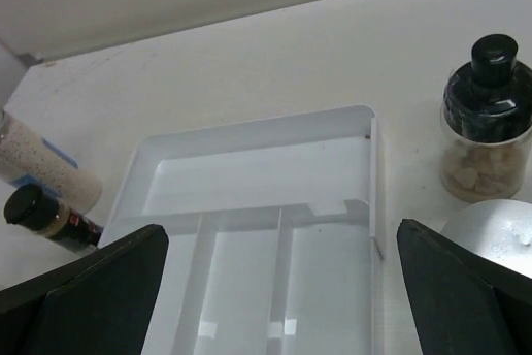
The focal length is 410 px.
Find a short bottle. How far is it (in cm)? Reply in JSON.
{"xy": [491, 110], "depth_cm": 25.2}
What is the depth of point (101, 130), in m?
0.57
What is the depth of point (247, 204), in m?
0.41
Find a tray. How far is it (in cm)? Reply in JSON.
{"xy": [264, 334], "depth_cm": 33.4}
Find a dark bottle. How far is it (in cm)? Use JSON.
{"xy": [30, 208], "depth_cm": 36.0}
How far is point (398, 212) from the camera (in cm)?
35.5
